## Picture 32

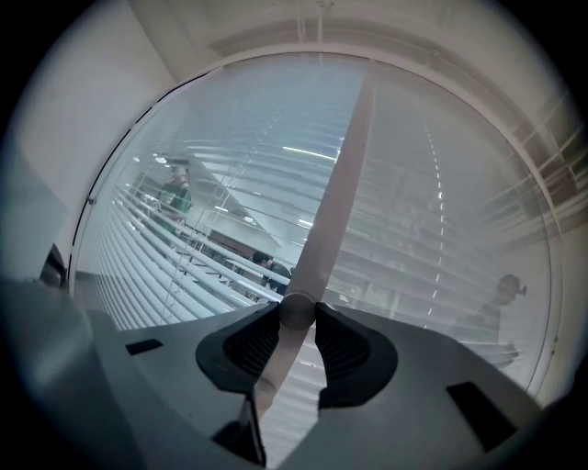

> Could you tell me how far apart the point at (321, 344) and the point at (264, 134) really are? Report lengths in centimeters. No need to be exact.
It comes to 30 centimeters.
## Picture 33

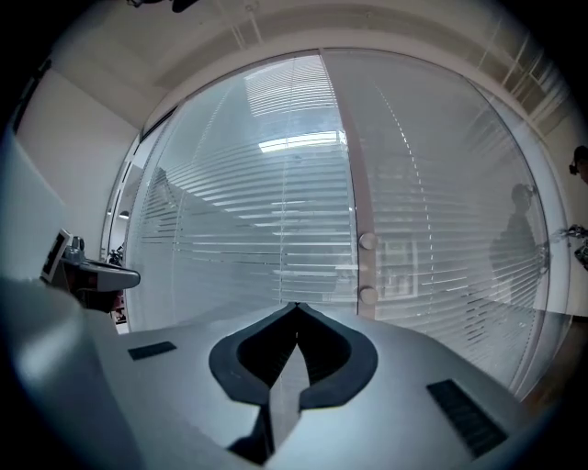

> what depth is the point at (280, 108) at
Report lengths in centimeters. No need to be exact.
The depth is 36 centimeters.
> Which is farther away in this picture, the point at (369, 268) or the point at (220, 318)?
The point at (220, 318) lies farther out.
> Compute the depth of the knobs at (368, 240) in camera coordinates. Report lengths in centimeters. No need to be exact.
I'd say 24 centimeters.
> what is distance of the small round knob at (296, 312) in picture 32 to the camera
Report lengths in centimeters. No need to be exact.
Roughly 11 centimeters.
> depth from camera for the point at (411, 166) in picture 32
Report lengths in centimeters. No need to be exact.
Around 16 centimeters.
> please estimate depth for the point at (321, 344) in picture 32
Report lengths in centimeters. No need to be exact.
That's 9 centimeters.
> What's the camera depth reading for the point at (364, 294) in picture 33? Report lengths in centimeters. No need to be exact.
It's roughly 22 centimeters from the lens.
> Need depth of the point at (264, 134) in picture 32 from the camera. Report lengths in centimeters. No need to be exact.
I'd say 21 centimeters.
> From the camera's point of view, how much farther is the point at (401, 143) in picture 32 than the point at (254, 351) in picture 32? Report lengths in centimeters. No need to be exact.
The point at (401, 143) in picture 32 sits 10 centimeters further back.
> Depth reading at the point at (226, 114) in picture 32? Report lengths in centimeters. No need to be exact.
25 centimeters from the camera.
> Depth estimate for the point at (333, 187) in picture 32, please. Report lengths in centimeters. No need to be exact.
I'd estimate 13 centimeters.
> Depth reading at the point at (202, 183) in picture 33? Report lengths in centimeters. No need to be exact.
Close to 37 centimeters.
